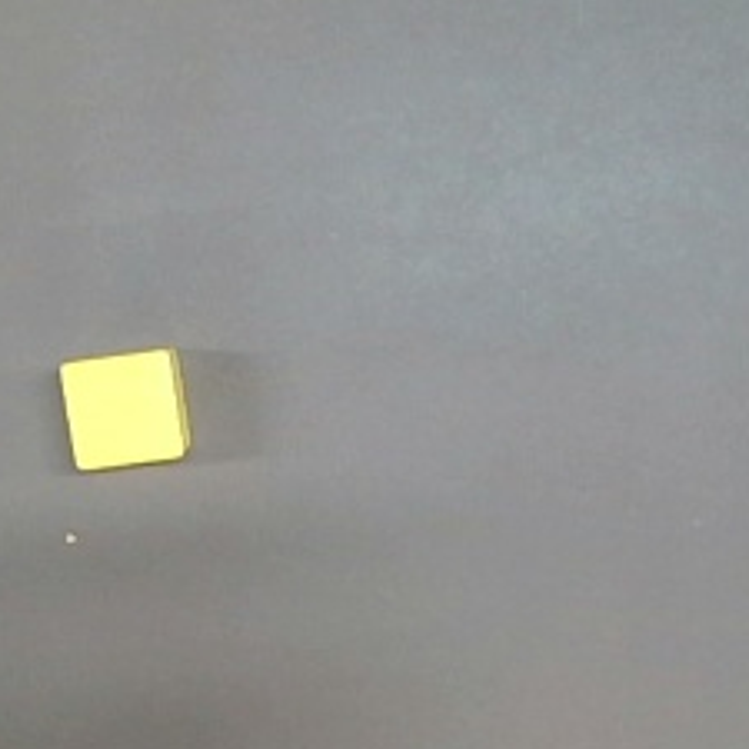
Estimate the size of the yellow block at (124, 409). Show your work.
Actual span ≈ 5.3 cm
Endpoints: (69, 417), (184, 402)
Span in the image = √((184 - 69)² + (417 - 402)²) = 116 px
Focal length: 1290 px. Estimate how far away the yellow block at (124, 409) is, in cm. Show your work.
Distance = focal length × actual span / span in the image = 1290 × 5.3 / 116 = 58.9 cm
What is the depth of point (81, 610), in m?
0.651
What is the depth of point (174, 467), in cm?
63.9
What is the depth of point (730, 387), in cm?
63.5
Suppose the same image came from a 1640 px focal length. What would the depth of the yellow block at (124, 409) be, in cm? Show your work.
Distance = focal length × actual span / span in the image = 1640 × 5.3 / 116 = 74.9 cm
